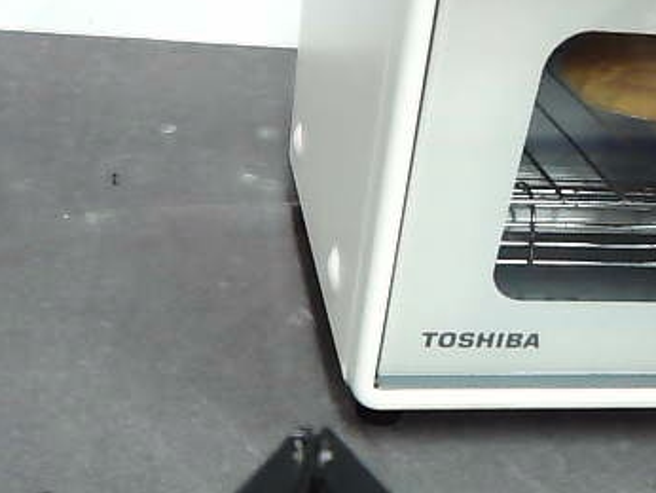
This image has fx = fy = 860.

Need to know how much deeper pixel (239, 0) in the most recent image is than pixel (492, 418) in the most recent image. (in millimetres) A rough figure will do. approximately 388 mm
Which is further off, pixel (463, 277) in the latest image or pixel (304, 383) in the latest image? pixel (304, 383) in the latest image
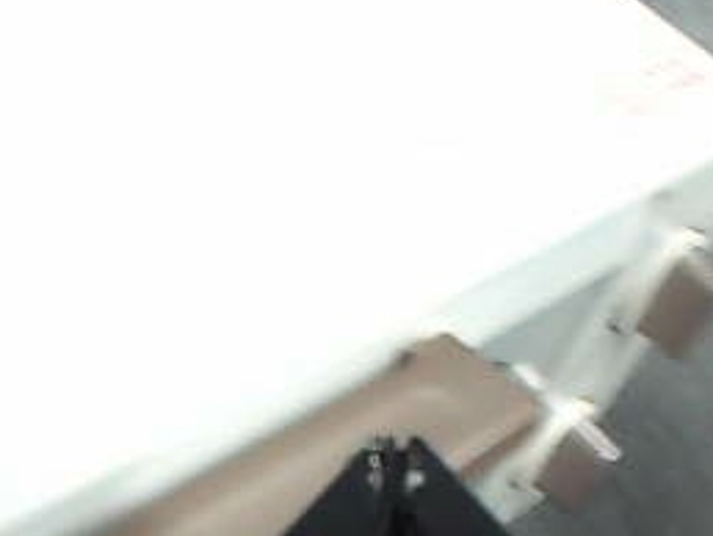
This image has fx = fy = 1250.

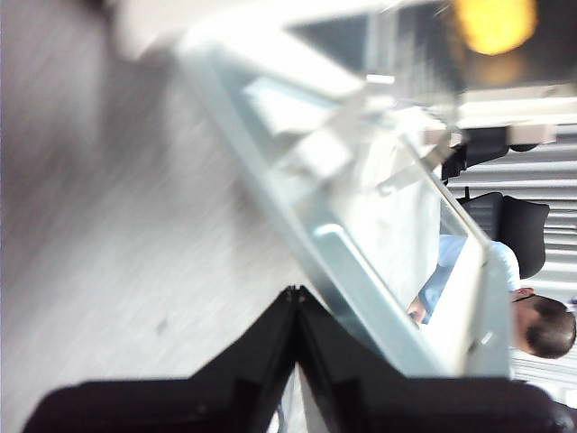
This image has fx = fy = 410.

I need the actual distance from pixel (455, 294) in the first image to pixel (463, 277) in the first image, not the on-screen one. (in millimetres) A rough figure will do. approximately 7 mm
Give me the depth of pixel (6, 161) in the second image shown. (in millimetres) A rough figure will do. approximately 234 mm
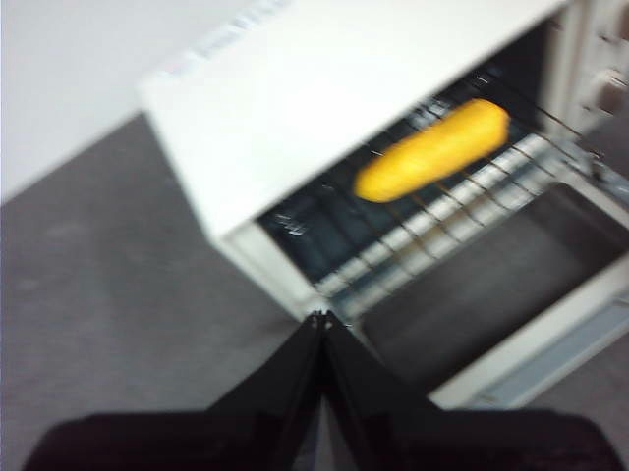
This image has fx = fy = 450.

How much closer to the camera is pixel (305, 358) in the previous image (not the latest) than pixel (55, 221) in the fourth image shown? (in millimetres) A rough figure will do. 573 mm
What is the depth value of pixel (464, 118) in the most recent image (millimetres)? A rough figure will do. approximately 333 mm
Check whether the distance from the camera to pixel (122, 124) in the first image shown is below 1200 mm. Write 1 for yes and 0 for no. 1
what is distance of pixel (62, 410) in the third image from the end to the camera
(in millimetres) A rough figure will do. approximately 198 mm
